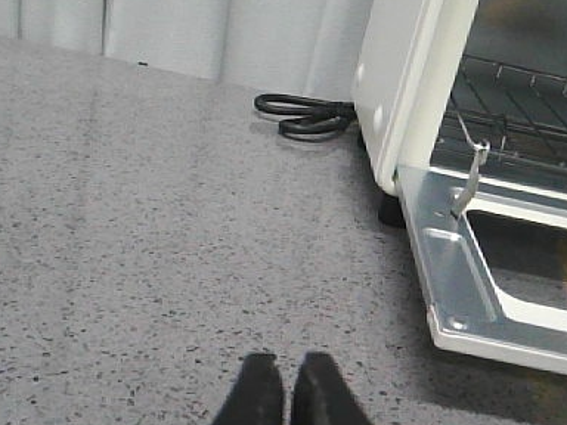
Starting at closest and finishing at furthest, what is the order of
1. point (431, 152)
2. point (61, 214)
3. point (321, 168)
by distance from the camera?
point (61, 214), point (431, 152), point (321, 168)

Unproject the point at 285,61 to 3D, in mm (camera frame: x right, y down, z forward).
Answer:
(2, -139, 667)

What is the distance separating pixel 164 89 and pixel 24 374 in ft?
1.245

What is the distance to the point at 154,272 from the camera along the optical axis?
32.7 centimetres

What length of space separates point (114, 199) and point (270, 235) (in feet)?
0.278

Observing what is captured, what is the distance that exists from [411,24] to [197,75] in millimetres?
312

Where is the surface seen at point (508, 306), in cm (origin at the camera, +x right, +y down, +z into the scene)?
(8.9, 3.7, 28.8)

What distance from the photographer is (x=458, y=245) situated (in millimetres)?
325

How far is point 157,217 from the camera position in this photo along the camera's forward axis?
1.236 ft

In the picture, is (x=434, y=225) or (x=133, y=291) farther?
(x=434, y=225)

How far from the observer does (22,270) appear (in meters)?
0.306

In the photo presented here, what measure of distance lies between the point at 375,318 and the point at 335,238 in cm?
7.8

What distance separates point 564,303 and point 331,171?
18.0cm

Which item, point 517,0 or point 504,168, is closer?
point 504,168

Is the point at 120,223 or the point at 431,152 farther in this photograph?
the point at 431,152

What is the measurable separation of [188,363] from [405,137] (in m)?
0.185

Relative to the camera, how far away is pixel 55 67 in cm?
58.7

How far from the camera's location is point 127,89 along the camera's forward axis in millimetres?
573

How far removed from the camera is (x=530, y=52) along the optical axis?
561 mm

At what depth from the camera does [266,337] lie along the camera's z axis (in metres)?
0.298

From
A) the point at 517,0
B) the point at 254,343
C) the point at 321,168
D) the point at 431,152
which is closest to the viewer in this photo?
the point at 254,343

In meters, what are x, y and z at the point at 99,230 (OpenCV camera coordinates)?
(-0.088, 0.009, 0.351)

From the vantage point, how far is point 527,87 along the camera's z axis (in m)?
0.571
